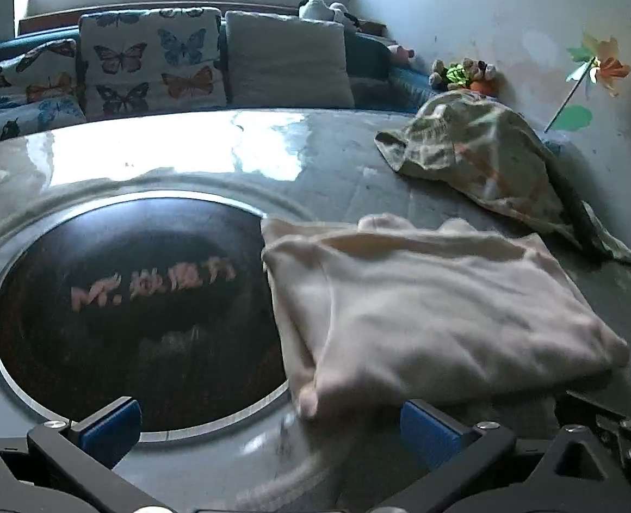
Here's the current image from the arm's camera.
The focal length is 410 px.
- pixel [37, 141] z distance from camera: 41.3 cm
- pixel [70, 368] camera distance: 18.8 cm
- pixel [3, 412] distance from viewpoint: 15.2 cm
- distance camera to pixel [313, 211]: 36.2 cm
